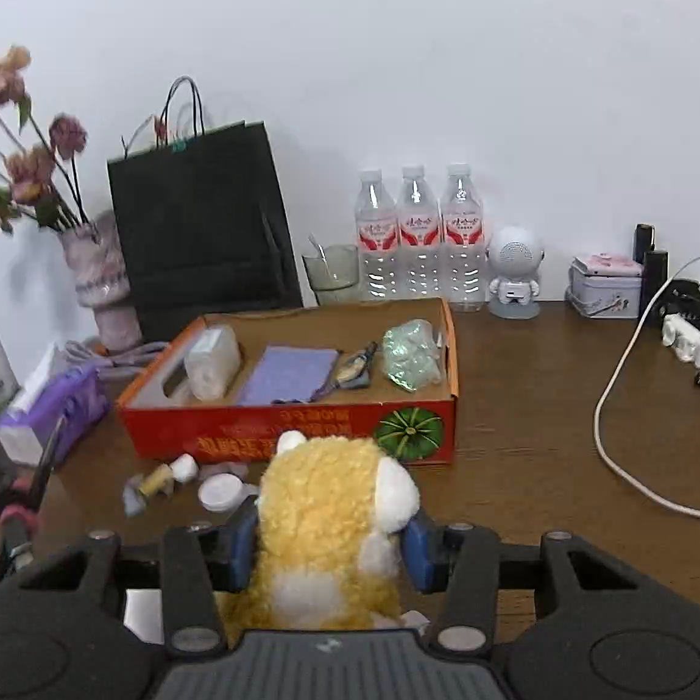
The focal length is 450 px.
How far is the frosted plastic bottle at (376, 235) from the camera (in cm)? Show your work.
Real span ~ 5.9 cm
Edges: (358, 237), (398, 233)
Span in pixels = sqrt((398 - 358)**2 + (237 - 233)**2) = 40 px
Distance = focal length * real span / span in pixels = 450 * 5.9 / 40 = 66.4 cm
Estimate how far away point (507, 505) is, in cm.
33.8
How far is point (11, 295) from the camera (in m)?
0.876
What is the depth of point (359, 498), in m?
0.114
